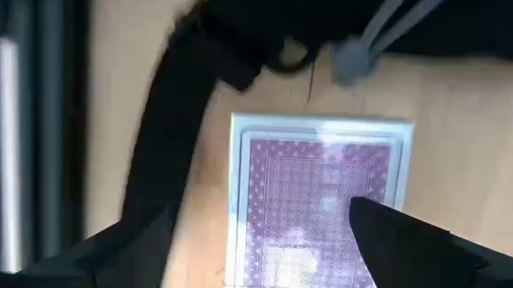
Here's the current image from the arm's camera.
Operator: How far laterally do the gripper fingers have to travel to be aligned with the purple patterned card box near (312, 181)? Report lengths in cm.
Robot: 2.1 cm right, more or less.
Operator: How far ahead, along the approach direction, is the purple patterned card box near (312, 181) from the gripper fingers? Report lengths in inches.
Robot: Something like 0.6 in.
